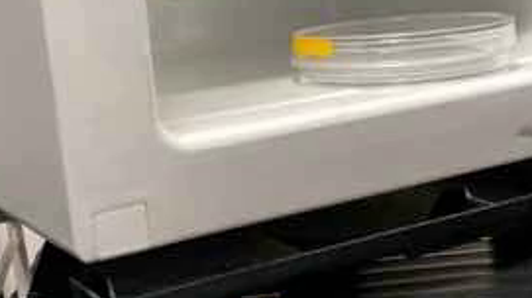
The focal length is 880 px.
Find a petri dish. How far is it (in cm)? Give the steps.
Position in the image: (440, 46)
Edge pixels: (293, 57), (514, 42)
Apparent size = sqrt((514 - 293)^2 + (57 - 42)^2) = 222 px
Real size ≈ 9.0 cm
Depth = focal length * real size / apparent size = 880 * 9.0 / 222 = 35.7 cm
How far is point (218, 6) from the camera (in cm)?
60.1
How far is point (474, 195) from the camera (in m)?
0.347
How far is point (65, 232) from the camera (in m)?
0.283
